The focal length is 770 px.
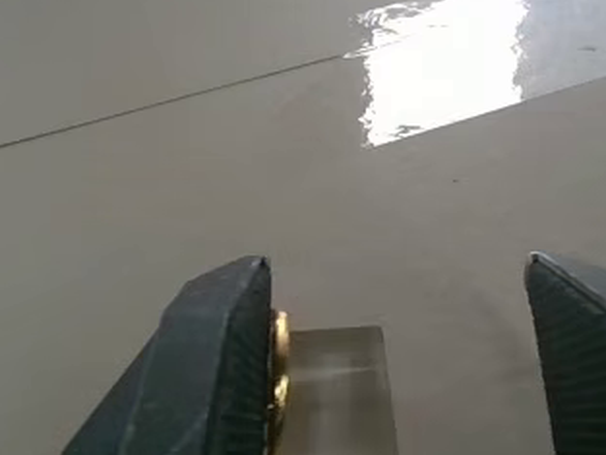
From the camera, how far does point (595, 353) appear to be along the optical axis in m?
0.077

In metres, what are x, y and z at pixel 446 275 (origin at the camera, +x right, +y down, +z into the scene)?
(0.025, 0.009, 0.136)

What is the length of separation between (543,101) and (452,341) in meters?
0.071

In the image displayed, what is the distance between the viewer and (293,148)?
16.9cm

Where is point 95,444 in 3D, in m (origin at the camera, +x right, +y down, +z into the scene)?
(-0.018, 0.019, 0.066)

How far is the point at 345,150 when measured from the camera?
0.166 metres

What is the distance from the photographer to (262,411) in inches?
3.58

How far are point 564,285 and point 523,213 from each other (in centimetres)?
5.7

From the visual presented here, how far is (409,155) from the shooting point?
0.531 ft

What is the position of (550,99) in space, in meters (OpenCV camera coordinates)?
(0.055, -0.029, 0.171)

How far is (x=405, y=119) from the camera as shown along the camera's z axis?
172mm

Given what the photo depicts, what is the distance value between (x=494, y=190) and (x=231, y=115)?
0.213 feet

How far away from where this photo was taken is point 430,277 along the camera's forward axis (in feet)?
0.445

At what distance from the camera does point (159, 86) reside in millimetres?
192

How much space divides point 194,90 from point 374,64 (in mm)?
44

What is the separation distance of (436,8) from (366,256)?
94 millimetres

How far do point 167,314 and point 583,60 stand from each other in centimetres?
13.6

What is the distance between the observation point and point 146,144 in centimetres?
17.6
